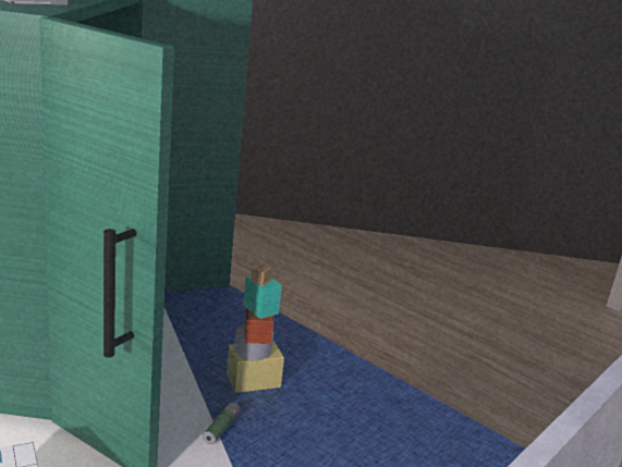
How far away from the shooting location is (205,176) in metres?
1.128

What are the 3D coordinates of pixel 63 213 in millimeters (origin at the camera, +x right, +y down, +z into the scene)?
(-253, -20, 737)

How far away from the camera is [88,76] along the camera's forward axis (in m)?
0.662

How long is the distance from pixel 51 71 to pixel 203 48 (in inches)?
15.21

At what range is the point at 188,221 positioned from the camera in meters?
1.148

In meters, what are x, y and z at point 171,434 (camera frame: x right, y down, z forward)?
(-0.167, 0.242, 0.864)

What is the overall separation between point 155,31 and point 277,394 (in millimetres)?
530

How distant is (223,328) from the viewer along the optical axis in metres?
1.105

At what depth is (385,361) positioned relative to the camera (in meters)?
2.661

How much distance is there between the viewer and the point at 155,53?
0.610 meters

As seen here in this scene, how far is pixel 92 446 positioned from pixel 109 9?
513mm

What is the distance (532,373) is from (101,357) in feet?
7.338

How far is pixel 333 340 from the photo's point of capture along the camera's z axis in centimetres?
276.1

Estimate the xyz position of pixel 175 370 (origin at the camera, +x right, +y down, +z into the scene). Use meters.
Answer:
(-0.185, 0.188, 0.987)

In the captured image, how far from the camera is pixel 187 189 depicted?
3.692ft

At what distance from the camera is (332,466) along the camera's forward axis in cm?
84.7
